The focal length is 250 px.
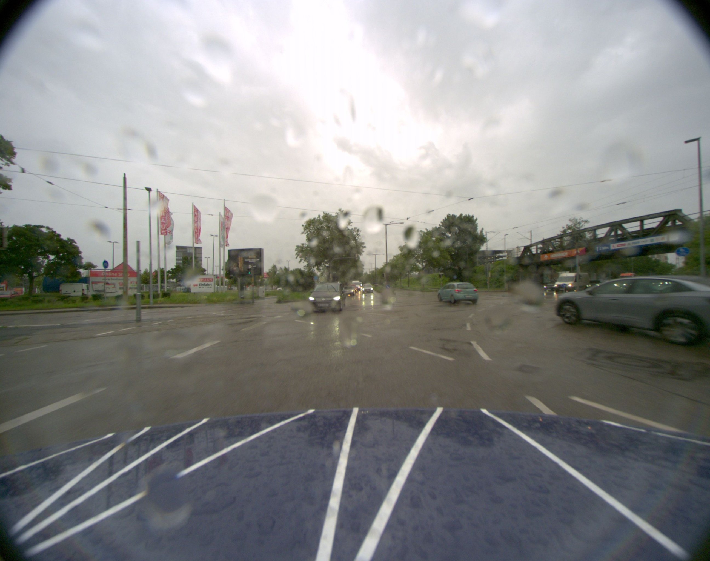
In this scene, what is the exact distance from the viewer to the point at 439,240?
174ft

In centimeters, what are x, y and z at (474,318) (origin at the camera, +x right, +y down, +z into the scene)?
(491, 149, 1039)

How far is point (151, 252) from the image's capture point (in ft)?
61.4

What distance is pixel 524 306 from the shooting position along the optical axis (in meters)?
15.5

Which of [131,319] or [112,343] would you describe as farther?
[131,319]

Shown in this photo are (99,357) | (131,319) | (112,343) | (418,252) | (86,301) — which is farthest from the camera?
(418,252)

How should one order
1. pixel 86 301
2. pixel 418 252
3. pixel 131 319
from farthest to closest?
pixel 418 252
pixel 86 301
pixel 131 319

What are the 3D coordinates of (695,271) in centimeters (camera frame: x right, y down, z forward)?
(2358, -86, 1736)

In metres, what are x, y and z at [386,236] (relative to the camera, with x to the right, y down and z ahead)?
(4.43, -6.70, 36.04)

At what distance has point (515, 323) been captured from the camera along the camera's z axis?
9314 millimetres

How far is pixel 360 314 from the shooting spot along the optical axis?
40.4 feet

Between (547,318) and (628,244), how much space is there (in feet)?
101

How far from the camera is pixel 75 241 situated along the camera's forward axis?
29998 mm

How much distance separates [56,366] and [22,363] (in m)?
1.06

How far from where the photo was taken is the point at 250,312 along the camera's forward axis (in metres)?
14.2

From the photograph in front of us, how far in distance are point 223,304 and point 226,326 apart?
48.4 feet

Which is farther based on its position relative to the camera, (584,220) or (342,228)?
(584,220)

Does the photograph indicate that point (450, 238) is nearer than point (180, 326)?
No

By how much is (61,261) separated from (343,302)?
35592mm

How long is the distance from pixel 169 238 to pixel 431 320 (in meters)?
36.6

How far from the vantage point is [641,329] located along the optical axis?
6310mm

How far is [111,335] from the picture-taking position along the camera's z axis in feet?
26.9

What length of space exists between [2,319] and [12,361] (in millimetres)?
12816
